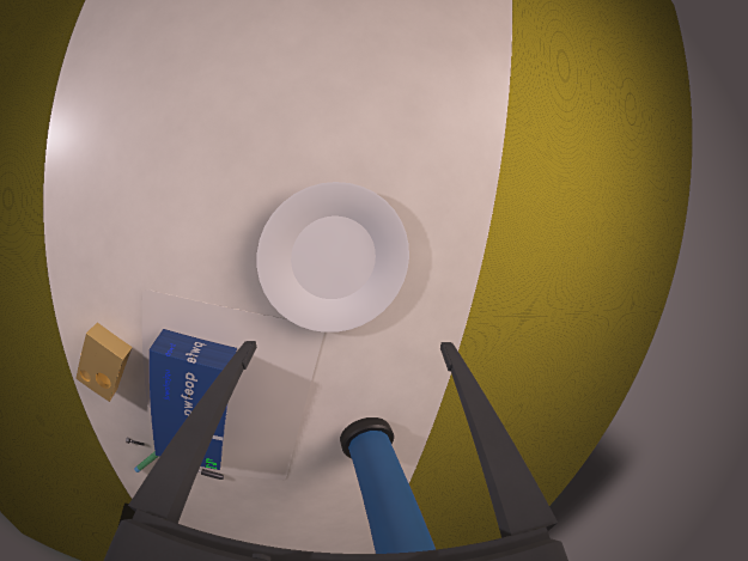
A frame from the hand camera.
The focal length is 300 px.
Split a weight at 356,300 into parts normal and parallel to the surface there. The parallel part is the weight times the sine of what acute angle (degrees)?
~23 degrees.
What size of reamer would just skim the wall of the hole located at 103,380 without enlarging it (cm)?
~2.7 centimeters.
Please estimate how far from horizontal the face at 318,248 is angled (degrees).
~0 degrees.
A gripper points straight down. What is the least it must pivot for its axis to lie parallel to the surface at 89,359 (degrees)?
~90 degrees.
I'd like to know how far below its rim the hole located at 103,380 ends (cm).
~1.0 centimeters.
